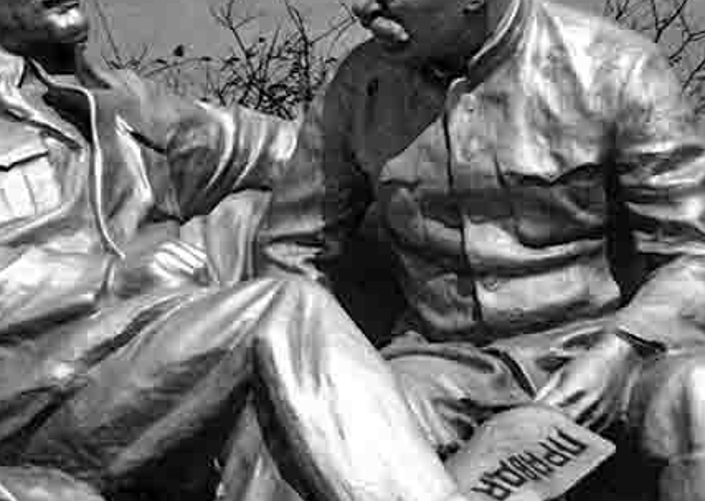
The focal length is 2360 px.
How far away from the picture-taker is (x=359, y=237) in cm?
523

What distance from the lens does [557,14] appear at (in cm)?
501

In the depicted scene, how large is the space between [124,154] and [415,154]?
2.26 feet

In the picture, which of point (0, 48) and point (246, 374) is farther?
point (0, 48)

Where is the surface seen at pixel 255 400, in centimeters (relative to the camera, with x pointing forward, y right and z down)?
(444, -18, 28)

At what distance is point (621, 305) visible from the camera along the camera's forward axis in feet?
16.3

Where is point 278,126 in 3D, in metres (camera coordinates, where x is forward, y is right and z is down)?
(5.54, -0.17, -0.29)

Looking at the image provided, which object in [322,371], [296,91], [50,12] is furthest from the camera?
[296,91]

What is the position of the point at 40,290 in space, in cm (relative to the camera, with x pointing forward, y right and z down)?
(472, -62, 8)

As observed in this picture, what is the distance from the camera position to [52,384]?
458 centimetres

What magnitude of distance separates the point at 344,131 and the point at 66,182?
24.2 inches

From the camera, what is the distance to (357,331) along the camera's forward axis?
4.41 m

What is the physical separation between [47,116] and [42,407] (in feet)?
2.90

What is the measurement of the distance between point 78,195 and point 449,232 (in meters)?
0.81

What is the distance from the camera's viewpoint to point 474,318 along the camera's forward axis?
496cm

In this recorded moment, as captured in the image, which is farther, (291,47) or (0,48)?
(291,47)

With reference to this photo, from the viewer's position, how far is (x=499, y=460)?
4358 mm

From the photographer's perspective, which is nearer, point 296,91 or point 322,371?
point 322,371

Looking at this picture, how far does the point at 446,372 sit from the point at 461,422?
12 cm

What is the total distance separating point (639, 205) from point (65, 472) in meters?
1.30

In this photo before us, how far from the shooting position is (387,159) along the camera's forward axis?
198 inches

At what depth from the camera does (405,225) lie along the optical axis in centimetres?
504

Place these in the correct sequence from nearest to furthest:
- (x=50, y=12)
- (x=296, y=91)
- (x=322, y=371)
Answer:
(x=322, y=371)
(x=50, y=12)
(x=296, y=91)
